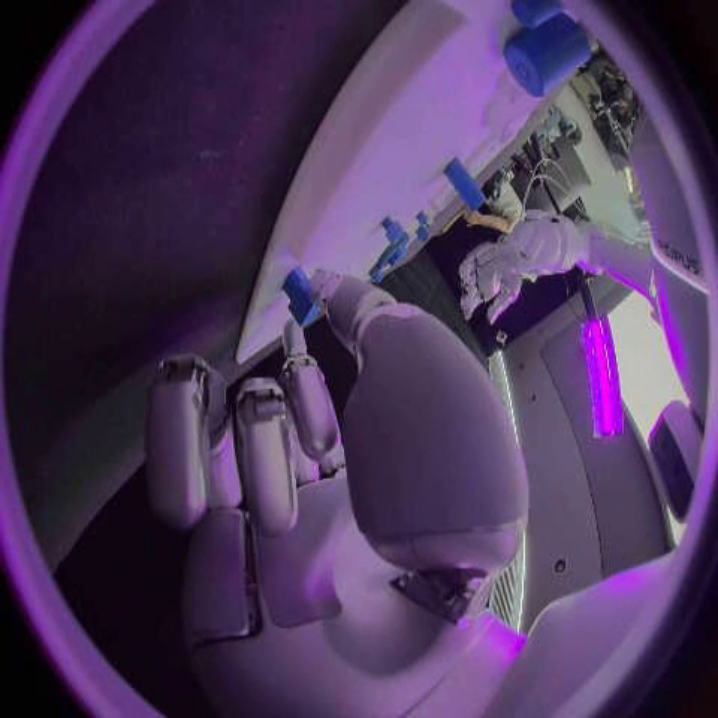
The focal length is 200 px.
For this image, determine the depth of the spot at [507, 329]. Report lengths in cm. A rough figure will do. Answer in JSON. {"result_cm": 271}
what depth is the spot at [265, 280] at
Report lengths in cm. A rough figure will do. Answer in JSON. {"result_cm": 10}
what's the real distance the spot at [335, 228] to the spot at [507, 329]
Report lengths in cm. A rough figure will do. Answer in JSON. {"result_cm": 364}
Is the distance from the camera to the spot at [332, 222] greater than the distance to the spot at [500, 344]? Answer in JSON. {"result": false}
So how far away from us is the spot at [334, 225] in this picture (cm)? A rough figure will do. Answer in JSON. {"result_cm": 9}
